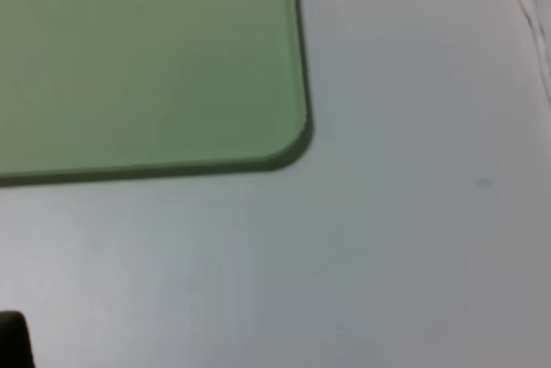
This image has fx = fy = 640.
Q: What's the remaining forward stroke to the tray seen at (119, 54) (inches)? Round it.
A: 13in
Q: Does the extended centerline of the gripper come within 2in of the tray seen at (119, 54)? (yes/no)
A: no
